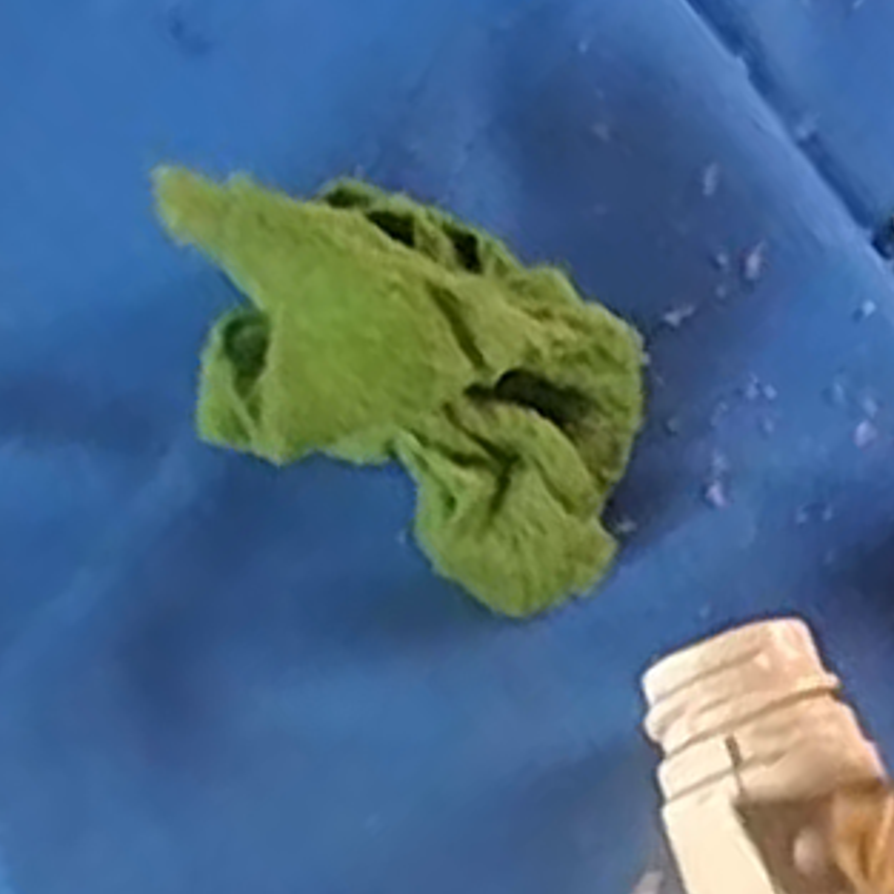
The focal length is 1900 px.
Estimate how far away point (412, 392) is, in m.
0.286
